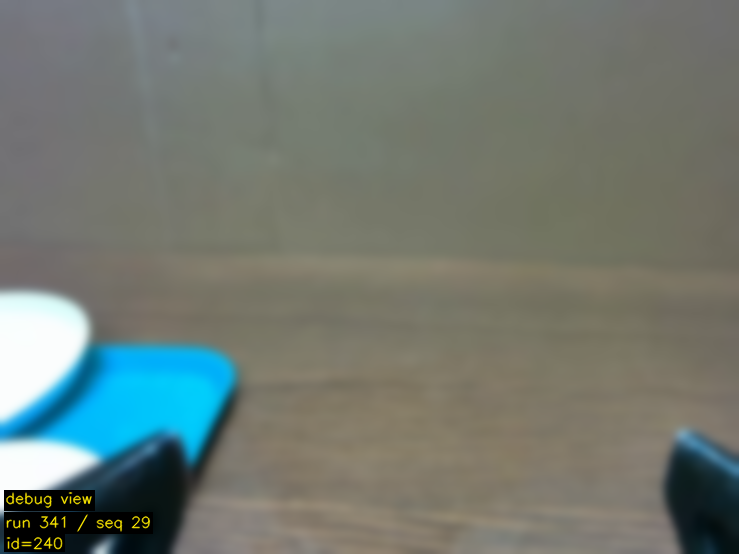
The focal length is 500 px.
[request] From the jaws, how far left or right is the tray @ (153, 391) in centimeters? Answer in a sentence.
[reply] The side offset from the fingertips to the tray @ (153, 391) works out to 21.0 cm to the left.
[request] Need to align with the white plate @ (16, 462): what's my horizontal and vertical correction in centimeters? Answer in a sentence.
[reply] To point right at the white plate @ (16, 462), I need to shift 24.3 cm to the left and 15.1 cm down.
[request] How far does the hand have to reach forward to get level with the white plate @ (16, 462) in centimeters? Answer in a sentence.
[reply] Only counting the approach direction, the white plate @ (16, 462) is forward of the fingertip plane by 14.7 cm.
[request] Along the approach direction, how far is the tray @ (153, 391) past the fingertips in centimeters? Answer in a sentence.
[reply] Along the tool axis, the tray @ (153, 391) sits beyond the tool tip by 23.6 cm.
